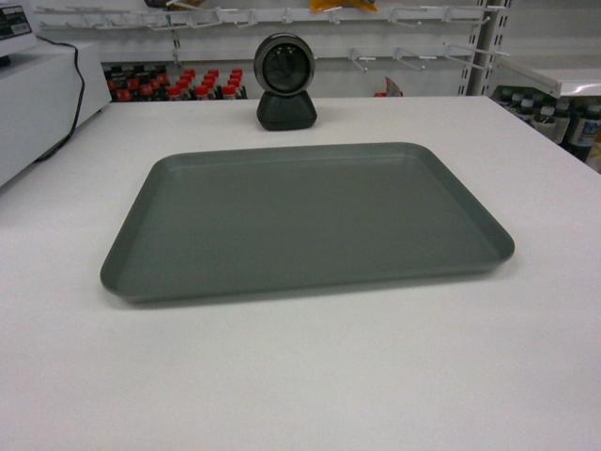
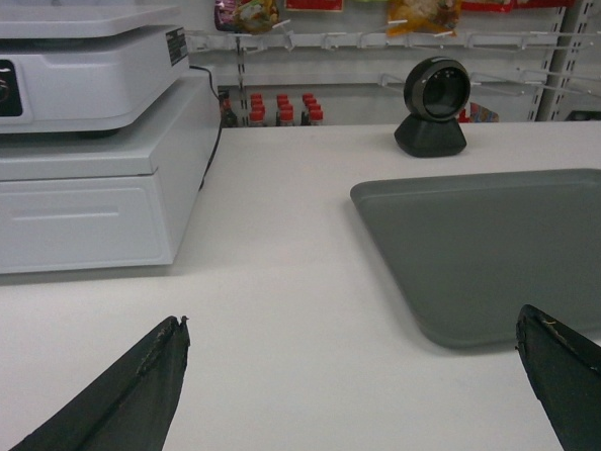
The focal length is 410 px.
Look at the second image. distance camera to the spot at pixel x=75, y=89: 0.290 metres
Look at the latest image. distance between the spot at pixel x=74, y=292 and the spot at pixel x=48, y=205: 0.077 metres
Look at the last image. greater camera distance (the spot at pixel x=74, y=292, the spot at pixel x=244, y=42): The spot at pixel x=244, y=42
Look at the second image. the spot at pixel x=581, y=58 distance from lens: 1.212 metres
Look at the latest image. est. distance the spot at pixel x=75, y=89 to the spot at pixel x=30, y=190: 0.086 metres
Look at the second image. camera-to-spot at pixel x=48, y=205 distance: 0.318 metres
